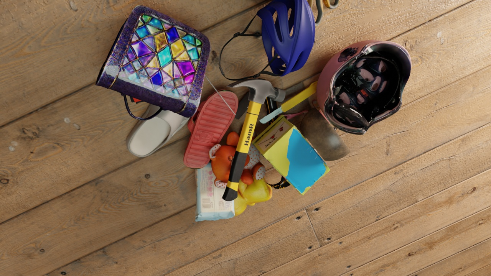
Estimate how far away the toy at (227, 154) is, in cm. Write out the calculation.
Edge pixels: (209, 149), (263, 177)
Actual span: about 16.9 cm
Span in the image = sqrt((263 - 209)^2 + (177 - 149)^2) = 61 px
Focal length: about 350 px
Depth = focal length * actual span / span in the image = 350 * 16.9 / 61 = 97.0 cm
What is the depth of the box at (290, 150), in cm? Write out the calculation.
Edge pixels: (266, 127), (316, 181)
Actual span: about 20.8 cm
Span in the image = sqrt((316 - 266)^2 + (181 - 127)^2) = 74 px
Depth = focal length * actual span / span in the image = 350 * 20.8 / 74 = 98.4 cm
